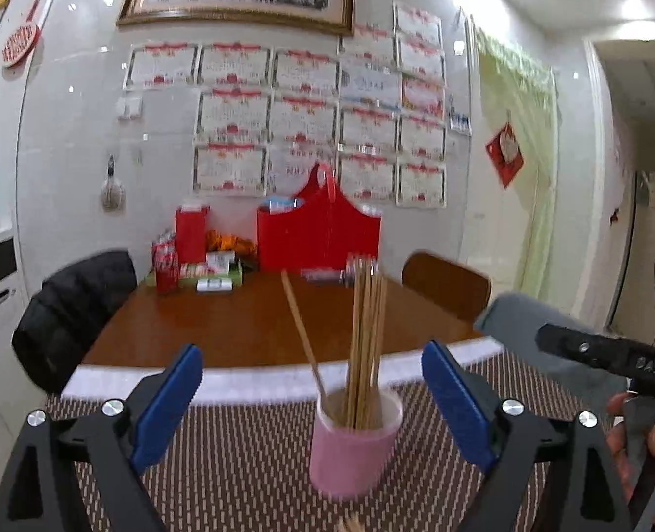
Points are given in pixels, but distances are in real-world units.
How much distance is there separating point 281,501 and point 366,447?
4.57 inches

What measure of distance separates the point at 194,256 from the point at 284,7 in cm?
103.0

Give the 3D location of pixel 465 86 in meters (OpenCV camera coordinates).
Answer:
(0.704, -0.888, 1.205)

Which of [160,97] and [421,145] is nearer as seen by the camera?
[160,97]

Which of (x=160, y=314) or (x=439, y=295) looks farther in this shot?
(x=439, y=295)

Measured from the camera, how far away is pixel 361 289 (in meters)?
0.30

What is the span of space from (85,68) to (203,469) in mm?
1331

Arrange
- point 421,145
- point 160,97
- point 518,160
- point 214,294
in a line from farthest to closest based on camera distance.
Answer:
point 518,160 > point 421,145 > point 160,97 > point 214,294

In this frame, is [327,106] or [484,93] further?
[484,93]

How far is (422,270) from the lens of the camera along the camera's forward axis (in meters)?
1.10

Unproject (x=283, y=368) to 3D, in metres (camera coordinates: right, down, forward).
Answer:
(-0.071, 0.168, 0.470)

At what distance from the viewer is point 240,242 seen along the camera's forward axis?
0.98 m

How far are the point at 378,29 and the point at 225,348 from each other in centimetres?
133.9

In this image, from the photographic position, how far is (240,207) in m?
1.05

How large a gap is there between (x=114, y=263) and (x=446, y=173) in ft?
4.49

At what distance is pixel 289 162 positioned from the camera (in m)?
1.06

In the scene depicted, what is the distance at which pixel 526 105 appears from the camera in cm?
136.0

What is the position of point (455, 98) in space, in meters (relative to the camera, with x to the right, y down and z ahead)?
(0.631, -0.804, 1.205)

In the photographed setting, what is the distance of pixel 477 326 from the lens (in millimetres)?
752

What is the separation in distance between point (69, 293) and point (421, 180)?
132.8 centimetres

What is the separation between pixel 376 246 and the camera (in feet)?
3.45

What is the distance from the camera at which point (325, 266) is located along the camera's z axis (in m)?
1.00

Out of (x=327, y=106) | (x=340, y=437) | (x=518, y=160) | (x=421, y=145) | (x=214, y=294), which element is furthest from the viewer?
(x=518, y=160)
